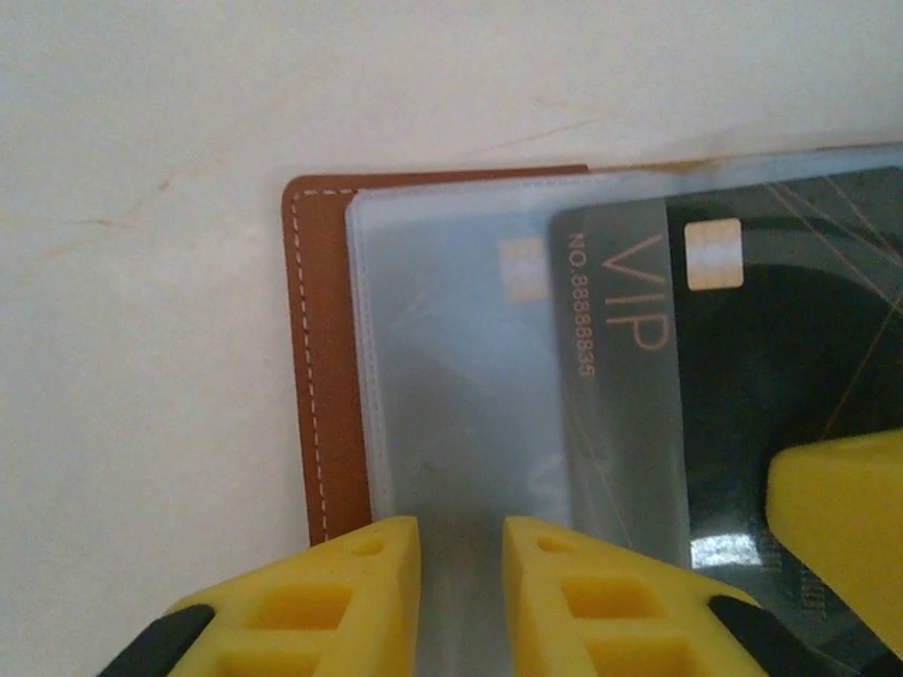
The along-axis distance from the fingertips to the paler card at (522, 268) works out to 0.033 metres.
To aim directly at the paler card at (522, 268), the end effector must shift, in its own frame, up.
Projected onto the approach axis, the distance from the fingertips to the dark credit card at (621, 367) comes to 0.024 metres.
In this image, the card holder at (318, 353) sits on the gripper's left.
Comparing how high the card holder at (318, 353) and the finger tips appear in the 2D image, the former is higher.
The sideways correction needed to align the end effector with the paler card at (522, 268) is 0.012 metres right.
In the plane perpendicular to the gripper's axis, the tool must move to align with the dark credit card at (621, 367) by 0.031 metres right and 0.021 metres up.
